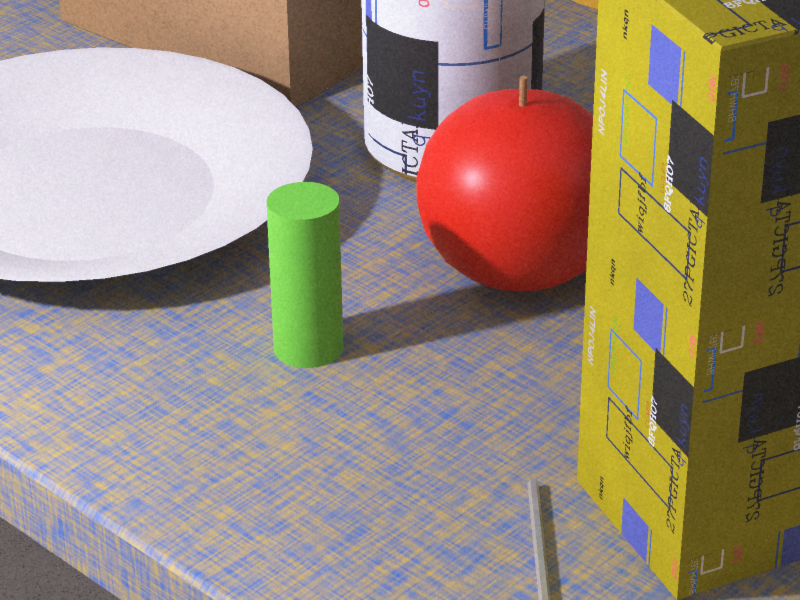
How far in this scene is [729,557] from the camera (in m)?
0.626

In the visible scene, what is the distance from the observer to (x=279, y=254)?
701mm

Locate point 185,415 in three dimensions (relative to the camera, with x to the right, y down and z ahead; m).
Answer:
(-0.067, 0.036, 0.701)

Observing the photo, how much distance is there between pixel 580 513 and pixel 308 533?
8.1 cm

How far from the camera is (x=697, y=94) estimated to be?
0.545 meters

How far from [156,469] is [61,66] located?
0.781 feet

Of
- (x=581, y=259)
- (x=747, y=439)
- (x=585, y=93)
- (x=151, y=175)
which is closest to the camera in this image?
(x=747, y=439)

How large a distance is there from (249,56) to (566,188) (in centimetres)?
19.3

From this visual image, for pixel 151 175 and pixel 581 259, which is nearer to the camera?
pixel 581 259

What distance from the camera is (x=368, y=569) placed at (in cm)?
63.9

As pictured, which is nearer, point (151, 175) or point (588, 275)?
point (588, 275)

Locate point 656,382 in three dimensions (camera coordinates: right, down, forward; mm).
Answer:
(70, 22, 605)

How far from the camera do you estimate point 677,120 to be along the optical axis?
0.558m

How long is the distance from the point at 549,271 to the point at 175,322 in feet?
0.413

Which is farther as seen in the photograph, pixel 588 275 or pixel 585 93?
pixel 585 93

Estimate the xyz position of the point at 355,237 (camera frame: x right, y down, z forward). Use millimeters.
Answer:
(-16, -22, 788)

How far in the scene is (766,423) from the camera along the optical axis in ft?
1.981

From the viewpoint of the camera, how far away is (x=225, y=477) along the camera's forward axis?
67.5cm

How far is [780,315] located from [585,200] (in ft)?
0.485

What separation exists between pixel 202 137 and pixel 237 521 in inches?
8.60

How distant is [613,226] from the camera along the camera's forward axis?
23.87 inches

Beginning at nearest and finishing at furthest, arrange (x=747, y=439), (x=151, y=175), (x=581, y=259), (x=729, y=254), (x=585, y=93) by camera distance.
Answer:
(x=729, y=254) → (x=747, y=439) → (x=581, y=259) → (x=151, y=175) → (x=585, y=93)

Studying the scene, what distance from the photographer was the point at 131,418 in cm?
70.0
